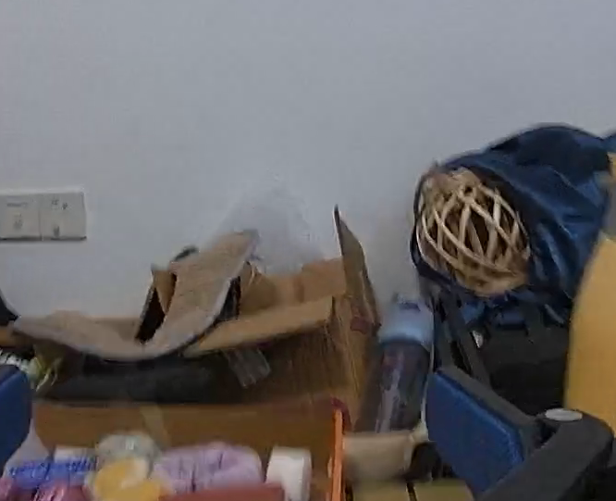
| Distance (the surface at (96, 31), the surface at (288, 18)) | 335 mm |
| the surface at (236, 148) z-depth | 1154 mm |
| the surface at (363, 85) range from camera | 1138 mm |
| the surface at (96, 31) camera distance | 1117 mm |
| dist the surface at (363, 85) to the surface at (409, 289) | 357 mm |
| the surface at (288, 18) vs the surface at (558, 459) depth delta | 1035 mm |
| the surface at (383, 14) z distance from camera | 1119 mm |
